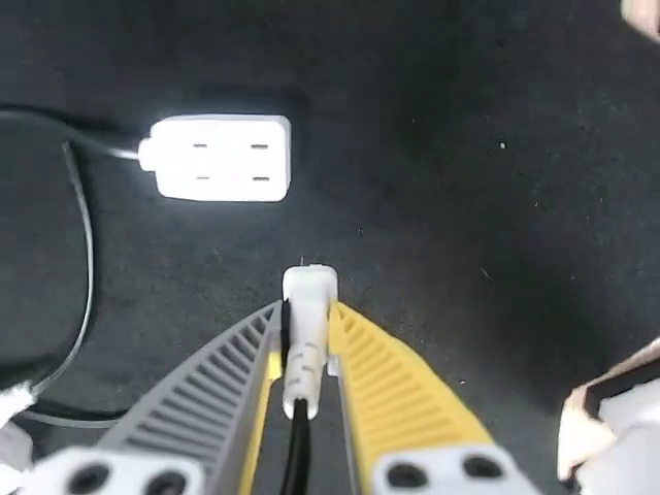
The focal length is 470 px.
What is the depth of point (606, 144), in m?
0.181
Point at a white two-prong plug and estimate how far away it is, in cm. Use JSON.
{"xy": [308, 335], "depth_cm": 12.1}
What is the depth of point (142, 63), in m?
0.180
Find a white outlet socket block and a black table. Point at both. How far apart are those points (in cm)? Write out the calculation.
White outlet socket block: pixel (218, 157), depth ≈ 17.0 cm
Black table: pixel (494, 155), depth ≈ 18.6 cm
Offset in the image plane ≈ 10.6 cm
Depth offset = 18.6 − 17.0 = 1.6 cm
Total distance = √(offset in the image plane² + depth offset²) = √(10.6² + 1.6²) = 10.7 cm
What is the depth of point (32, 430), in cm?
25.6
